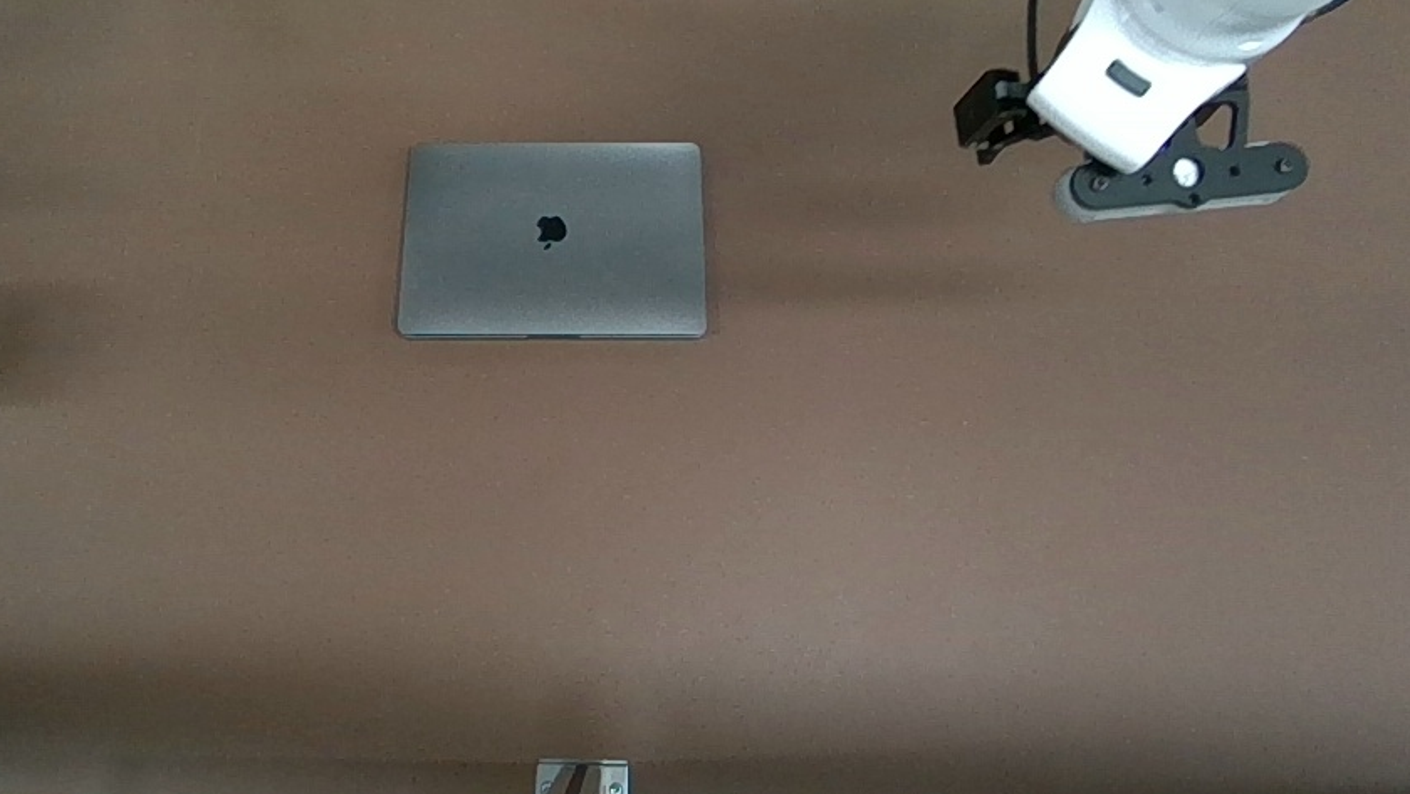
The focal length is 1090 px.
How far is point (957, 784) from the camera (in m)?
0.962
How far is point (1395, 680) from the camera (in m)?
0.992
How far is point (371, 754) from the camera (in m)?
0.969
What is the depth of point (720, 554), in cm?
102.6
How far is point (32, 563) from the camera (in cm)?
102.1
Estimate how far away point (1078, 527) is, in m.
1.032
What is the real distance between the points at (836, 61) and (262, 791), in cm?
91.4
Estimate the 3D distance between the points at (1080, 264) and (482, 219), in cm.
61.1
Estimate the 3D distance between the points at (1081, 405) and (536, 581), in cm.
55.6
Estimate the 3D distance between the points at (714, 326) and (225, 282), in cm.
49.5
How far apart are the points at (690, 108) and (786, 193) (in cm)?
13.9
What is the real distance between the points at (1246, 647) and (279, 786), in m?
0.881
